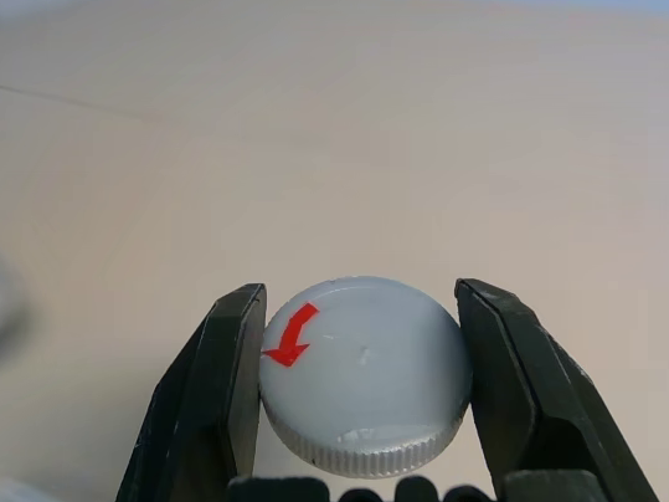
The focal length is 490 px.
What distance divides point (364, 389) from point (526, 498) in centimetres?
4.9

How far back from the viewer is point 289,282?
319 mm

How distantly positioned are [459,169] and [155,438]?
0.387 meters

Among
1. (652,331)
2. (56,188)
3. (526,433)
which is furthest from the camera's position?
(56,188)

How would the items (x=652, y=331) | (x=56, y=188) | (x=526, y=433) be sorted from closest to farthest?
(x=526, y=433)
(x=652, y=331)
(x=56, y=188)

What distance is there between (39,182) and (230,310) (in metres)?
0.401

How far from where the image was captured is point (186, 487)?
0.235 feet

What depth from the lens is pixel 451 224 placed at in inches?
14.38

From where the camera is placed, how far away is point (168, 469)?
0.229 ft

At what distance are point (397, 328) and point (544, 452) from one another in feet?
0.143

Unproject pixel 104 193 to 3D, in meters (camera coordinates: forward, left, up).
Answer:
(0.406, 0.193, 0.048)

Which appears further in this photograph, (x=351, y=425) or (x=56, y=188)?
(x=56, y=188)

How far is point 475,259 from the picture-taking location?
0.335 m

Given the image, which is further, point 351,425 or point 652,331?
point 652,331

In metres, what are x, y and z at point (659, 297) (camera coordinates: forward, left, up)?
(0.306, -0.203, -0.029)

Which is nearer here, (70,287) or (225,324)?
(225,324)

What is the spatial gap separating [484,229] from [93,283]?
0.277m

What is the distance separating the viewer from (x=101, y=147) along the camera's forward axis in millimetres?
470

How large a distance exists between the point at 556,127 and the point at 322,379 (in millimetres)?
455

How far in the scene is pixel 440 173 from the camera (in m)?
0.420

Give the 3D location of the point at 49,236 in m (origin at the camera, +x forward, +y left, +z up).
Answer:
(0.363, 0.216, 0.011)

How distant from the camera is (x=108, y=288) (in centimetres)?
32.0

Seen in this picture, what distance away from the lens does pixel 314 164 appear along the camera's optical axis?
0.435 meters
